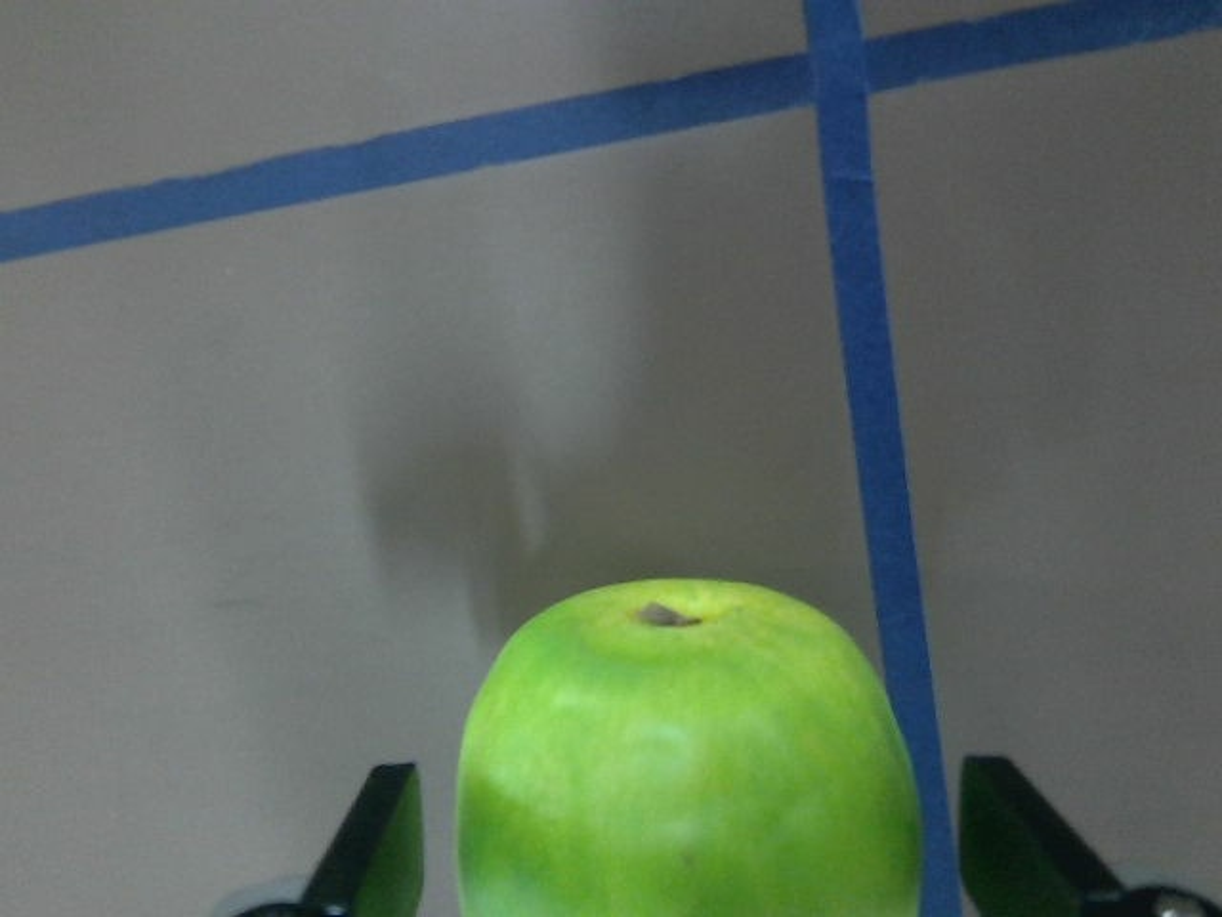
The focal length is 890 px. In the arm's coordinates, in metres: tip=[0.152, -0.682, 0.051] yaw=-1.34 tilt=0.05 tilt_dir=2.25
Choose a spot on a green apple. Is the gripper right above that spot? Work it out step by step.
Green apple: pixel (684, 749)
Where the gripper would land: (684, 779)
Gap right in the image ≈ 0.000 m
Gap up in the image ≈ 0.010 m
Image right, in the arm's axes = (cos(yaw), sin(yaw)) = (cos(-1.34), sin(-1.34)) = (0.229, -0.973)
Image up, in the arm's axes = (-sin(yaw), cos(yaw)) = (0.973, 0.229)
Move = gap right · image right + gap up · image up = 0.000 · (0.229, -0.973) + 0.010 · (0.973, 0.229) = (0.010, 0.002) m
New position = tip + move = (0.152, -0.682) + (0.010, 0.002) = (0.162, -0.680) m
Length of the move = √(0.010² + 0.002²) = 0.010 m
Lined up (within 0.02 m)? 0.010 < 0.02, so yes
